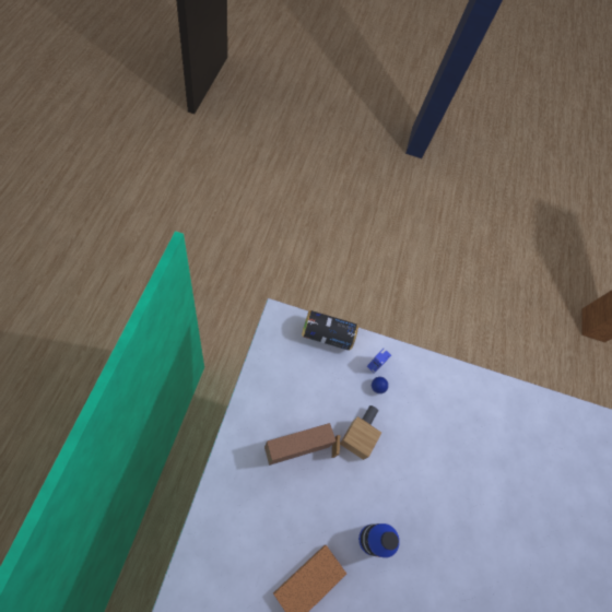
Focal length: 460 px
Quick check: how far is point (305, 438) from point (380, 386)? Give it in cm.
22.2 cm.
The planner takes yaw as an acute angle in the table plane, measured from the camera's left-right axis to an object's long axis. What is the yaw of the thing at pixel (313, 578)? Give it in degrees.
39 deg.
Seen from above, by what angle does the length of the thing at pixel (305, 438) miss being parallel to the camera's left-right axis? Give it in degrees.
17 deg.
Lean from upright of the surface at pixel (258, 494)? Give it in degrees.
90 deg.
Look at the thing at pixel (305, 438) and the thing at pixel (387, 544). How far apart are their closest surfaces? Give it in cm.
17.0 cm.
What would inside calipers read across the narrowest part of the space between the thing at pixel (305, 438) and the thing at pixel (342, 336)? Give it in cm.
18.8 cm.
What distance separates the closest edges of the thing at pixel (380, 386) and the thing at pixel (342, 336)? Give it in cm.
8.5 cm.
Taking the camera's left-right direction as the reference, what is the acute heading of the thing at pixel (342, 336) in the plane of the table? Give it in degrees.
14 deg.
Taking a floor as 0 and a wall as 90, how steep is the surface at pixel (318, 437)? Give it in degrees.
0 deg.
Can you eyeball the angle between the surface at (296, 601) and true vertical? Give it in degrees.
90 deg.
